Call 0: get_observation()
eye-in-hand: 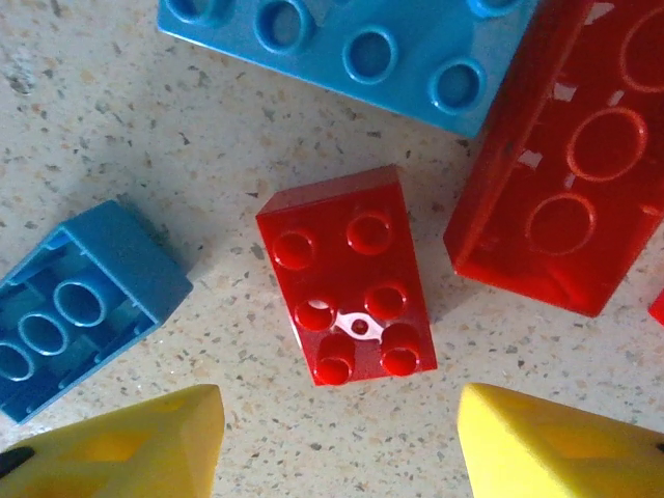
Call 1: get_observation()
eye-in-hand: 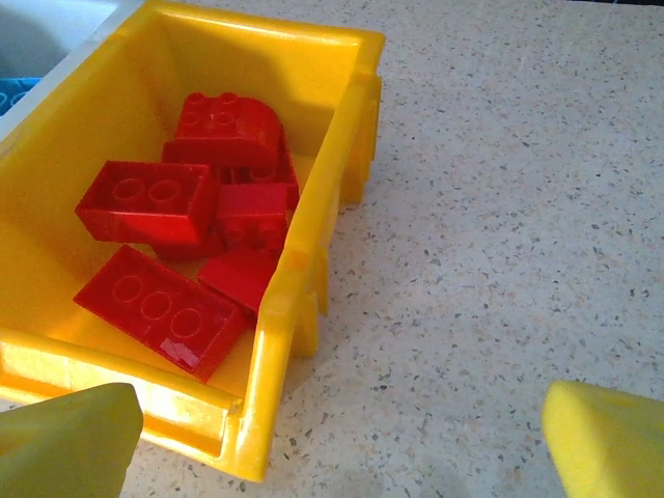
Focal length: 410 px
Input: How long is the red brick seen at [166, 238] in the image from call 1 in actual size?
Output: 0.053 m
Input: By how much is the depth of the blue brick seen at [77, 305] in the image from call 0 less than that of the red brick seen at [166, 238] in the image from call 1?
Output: 0.070 m
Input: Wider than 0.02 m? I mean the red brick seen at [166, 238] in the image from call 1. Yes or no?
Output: yes
